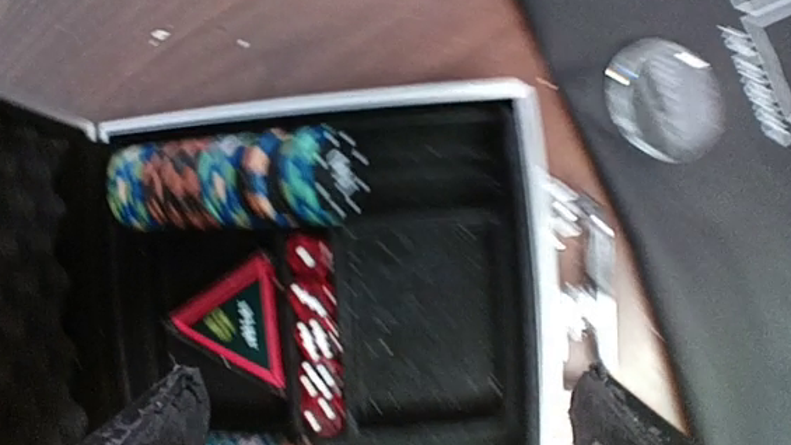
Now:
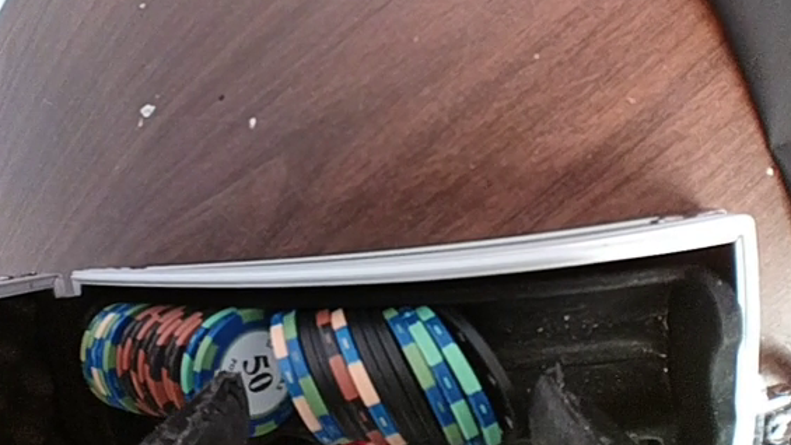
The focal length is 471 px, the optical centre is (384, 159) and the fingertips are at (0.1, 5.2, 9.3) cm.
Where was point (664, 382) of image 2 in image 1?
[492, 191]
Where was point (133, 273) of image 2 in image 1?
[148, 120]
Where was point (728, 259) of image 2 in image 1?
[512, 106]
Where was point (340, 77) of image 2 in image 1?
[304, 22]
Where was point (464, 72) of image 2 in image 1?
[377, 23]
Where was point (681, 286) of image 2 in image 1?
[490, 128]
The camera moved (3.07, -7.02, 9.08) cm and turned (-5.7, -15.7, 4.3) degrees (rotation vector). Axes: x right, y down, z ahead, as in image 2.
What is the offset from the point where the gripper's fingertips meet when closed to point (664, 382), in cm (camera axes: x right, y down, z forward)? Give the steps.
Same point in image 1: (492, 191)
Lens distortion: too large to triangulate
Depth ≈ 9.8 cm
Right of the camera ≈ 7.2 cm
Down from the camera ≈ 5.7 cm
From the fingertips = (right, down, depth) - fingertips = (7.2, 5.7, 9.8) - (0.1, 5.2, 9.3) = (7.1, 0.5, 0.5) cm
Between the fingers? no
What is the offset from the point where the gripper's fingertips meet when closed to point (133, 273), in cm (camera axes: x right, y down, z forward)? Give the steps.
Same point in image 1: (148, 120)
Lens distortion: too large to triangulate
Depth ≈ 13.1 cm
Right of the camera ≈ -7.9 cm
Down from the camera ≈ 3.6 cm
From the fingertips = (right, down, depth) - fingertips = (-7.9, 3.6, 13.1) - (0.1, 5.2, 9.3) = (-8.0, -1.6, 3.8) cm
Between the fingers? no
